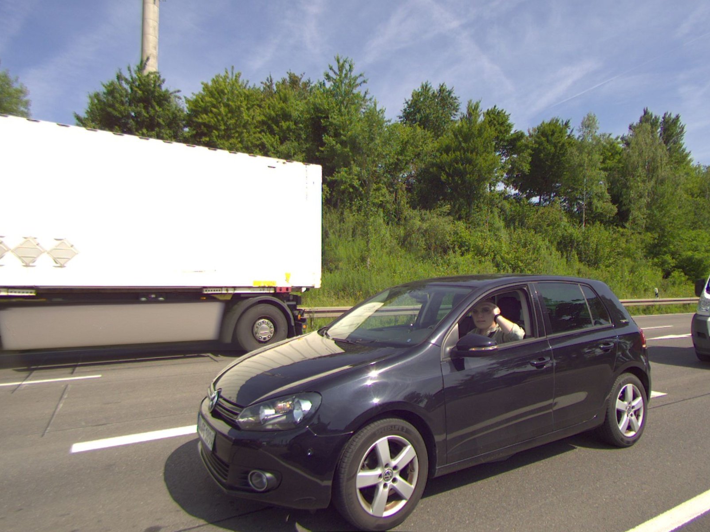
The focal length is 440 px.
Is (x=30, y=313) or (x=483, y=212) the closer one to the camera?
(x=30, y=313)

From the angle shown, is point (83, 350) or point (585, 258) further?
point (585, 258)

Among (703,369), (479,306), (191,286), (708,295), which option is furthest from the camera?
(191,286)

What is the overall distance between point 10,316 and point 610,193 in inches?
1953

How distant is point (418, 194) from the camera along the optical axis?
34.3m

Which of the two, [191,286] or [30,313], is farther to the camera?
[191,286]

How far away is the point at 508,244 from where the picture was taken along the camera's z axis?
94.0 ft

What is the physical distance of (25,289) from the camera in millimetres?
7145

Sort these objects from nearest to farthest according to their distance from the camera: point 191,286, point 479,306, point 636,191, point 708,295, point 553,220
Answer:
point 479,306 → point 708,295 → point 191,286 → point 553,220 → point 636,191

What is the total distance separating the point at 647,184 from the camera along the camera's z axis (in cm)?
4047

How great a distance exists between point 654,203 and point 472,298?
145ft

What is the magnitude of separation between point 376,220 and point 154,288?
22440mm

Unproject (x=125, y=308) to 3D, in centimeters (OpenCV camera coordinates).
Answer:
(-511, 92, 987)

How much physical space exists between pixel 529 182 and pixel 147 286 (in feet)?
131

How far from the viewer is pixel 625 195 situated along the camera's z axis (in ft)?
126

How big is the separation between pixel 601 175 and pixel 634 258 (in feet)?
24.3

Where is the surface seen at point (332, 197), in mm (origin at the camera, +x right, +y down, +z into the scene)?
(-511, -1506, 9925)

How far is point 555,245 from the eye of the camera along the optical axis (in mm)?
34574

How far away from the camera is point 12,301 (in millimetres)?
7491

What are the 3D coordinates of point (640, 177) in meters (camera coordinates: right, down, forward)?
(27.02, -8.08, 40.64)

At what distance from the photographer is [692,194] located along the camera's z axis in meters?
53.2

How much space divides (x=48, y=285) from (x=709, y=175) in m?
62.2

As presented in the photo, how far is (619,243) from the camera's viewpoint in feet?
114
